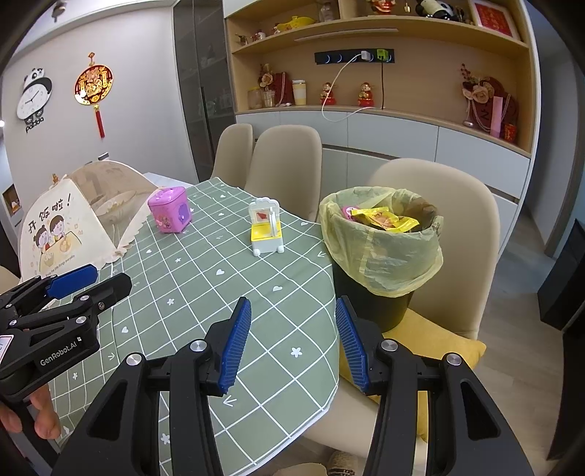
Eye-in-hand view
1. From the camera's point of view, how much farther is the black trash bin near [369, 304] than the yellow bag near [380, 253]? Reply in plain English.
About 0.087 meters.
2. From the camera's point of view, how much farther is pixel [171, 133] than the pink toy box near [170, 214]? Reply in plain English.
About 1.284 meters.
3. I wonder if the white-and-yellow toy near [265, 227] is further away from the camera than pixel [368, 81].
nope
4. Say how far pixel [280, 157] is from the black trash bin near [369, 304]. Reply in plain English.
Best guess: 0.832 meters.
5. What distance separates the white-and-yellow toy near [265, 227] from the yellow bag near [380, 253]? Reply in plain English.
Just about 0.211 meters.
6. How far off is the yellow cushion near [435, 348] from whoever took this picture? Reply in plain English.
It's roughly 0.402 meters from the lens.
